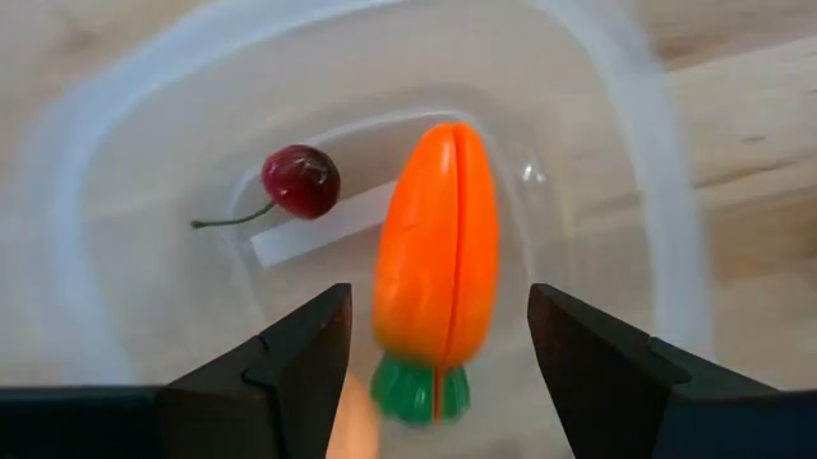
If rows were numbered upward starting from the bottom edge, which of the carrot or the cherry seen at (303, 181) would be in a higher-numbered row?
Options: the cherry | the carrot
the cherry
Is the tupperware more or less of a hazard to an arm working on the right side of the view than to one on the left?
Options: less | more
less
For an observer opposite the camera and looking at it, does the cherry seen at (303, 181) appear to the left of the tupperware?
Options: yes | no
yes
If the carrot were pushed toward the right edge of the photo, would it get horizontally farther from the cherry seen at (303, 181)?
Options: yes | no
yes
When a scanner sweeps this picture from top to bottom, does it reach the carrot earlier than the cherry seen at (303, 181)?
Options: yes | no
no
